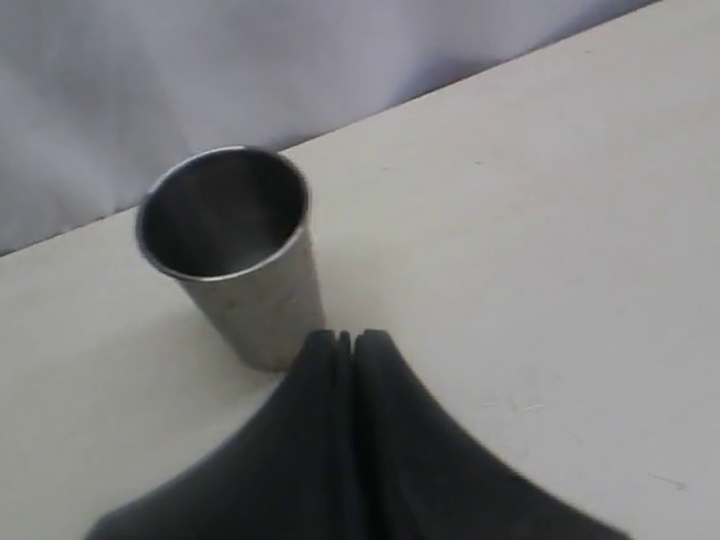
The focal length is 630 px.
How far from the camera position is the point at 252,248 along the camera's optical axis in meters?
0.392

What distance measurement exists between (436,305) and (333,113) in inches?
7.75

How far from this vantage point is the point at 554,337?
1.265 ft

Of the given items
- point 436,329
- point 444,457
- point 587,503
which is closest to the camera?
point 444,457

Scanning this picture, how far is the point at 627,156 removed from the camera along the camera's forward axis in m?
0.462

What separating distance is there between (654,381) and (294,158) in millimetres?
305

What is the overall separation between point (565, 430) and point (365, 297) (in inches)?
5.74

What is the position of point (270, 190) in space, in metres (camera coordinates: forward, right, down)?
(0.350, -0.050, -0.045)

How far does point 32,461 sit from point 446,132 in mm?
366

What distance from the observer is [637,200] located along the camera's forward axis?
43.8 cm

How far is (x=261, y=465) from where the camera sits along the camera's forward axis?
7.1cm

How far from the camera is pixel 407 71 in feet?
1.680

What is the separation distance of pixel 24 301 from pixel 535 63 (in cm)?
44.7

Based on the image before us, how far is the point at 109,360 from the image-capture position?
41.8cm

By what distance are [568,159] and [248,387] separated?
282 mm

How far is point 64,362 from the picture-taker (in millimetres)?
421

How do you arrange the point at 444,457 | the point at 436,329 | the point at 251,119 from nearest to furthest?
1. the point at 444,457
2. the point at 436,329
3. the point at 251,119

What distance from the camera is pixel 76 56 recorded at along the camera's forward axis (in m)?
0.394

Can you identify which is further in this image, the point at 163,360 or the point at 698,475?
the point at 163,360

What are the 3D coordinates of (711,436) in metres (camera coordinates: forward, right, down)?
(0.341, 0.186, 0.088)

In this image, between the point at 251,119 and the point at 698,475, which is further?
the point at 251,119

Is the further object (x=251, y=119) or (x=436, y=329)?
(x=251, y=119)

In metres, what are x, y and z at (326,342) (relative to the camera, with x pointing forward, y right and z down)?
(0.109, -0.006, 0.012)
